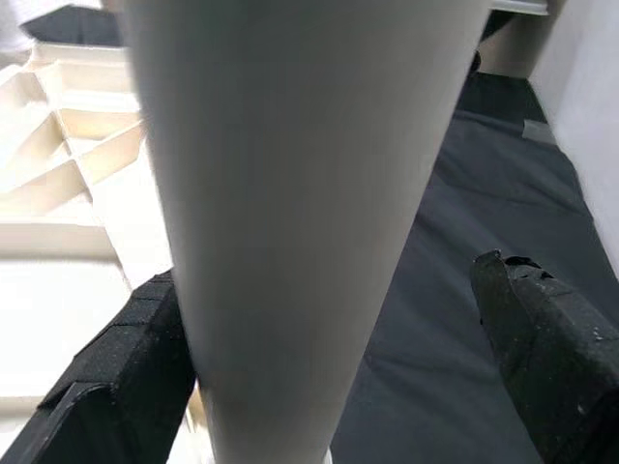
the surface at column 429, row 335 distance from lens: 25.6 cm
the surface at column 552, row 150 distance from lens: 44.6 cm
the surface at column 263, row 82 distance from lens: 3.5 cm
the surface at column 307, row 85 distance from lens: 3.5 cm
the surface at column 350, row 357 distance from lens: 6.7 cm
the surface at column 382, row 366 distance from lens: 23.8 cm
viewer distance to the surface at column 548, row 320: 6.8 cm
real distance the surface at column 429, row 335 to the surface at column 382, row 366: 4.1 cm
